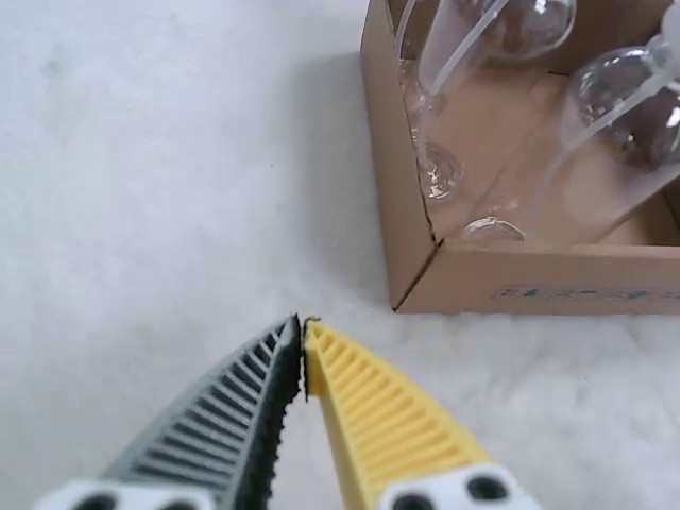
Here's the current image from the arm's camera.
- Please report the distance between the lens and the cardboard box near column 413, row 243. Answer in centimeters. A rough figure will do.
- Roughly 17 centimeters from the viewpoint.
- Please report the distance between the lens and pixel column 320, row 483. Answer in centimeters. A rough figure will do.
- Roughly 15 centimeters from the viewpoint.
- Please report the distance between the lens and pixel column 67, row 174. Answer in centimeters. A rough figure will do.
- Roughly 20 centimeters from the viewpoint.
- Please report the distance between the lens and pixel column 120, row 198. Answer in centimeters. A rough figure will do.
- Roughly 20 centimeters from the viewpoint.
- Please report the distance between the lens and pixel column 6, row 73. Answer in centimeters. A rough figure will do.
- Roughly 23 centimeters from the viewpoint.
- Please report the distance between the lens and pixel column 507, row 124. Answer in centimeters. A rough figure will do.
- Roughly 26 centimeters from the viewpoint.
